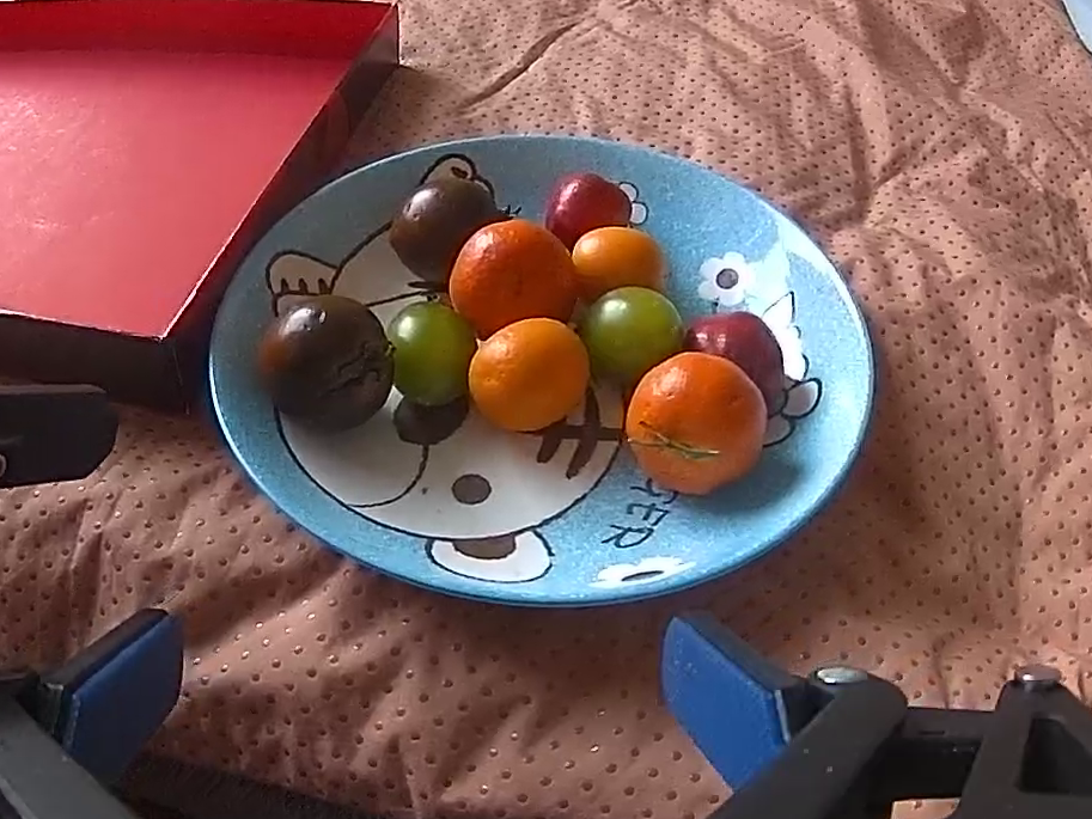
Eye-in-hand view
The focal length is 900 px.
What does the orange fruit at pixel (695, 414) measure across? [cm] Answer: Just about 3.9 cm.
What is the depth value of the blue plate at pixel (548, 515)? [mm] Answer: Looks like 250 mm.
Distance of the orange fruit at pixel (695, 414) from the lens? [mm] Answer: Estimated at 229 mm.
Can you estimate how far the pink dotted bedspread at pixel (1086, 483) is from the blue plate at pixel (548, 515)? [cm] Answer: 17.7 cm or so.
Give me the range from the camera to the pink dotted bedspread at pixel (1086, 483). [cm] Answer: 22.7 cm or so.
